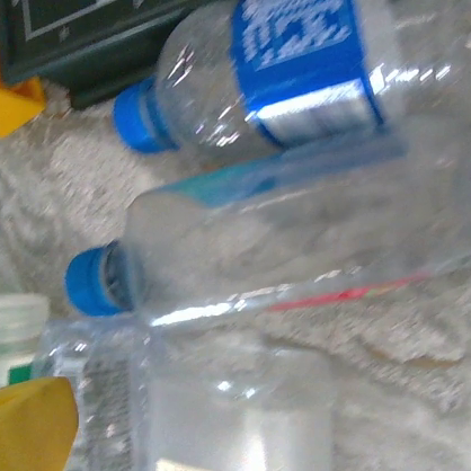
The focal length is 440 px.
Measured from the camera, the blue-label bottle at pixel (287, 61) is five inches away.
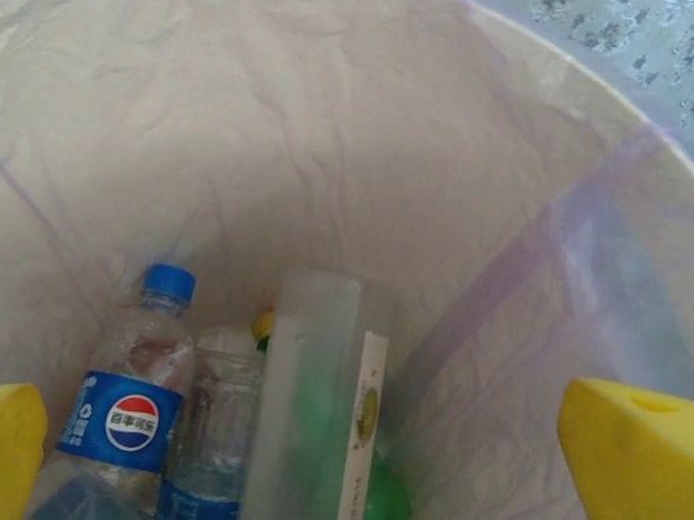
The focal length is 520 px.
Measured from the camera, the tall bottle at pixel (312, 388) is eleven inches away.
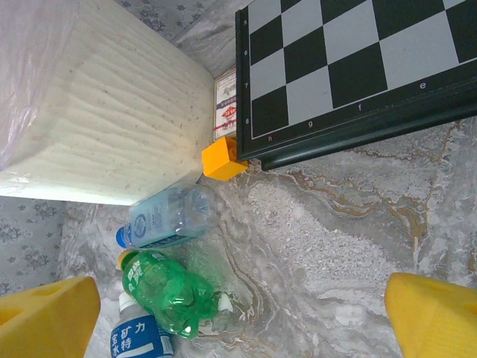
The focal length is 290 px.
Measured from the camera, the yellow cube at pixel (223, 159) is twelve inches away.
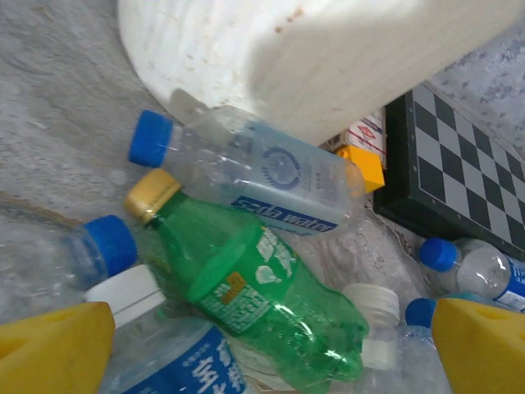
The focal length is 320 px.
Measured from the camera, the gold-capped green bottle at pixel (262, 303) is six inches away.
